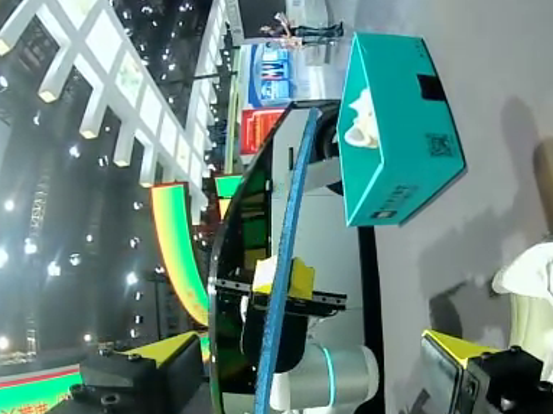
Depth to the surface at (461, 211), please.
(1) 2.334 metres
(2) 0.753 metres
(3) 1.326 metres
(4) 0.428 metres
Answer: (4)
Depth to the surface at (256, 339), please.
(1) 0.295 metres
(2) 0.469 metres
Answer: (1)
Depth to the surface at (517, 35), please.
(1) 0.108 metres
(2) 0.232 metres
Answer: (2)
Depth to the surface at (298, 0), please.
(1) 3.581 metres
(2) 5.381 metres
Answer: (2)
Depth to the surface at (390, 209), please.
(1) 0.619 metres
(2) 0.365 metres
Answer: (1)
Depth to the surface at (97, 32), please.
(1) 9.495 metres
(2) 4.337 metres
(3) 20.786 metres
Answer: (2)
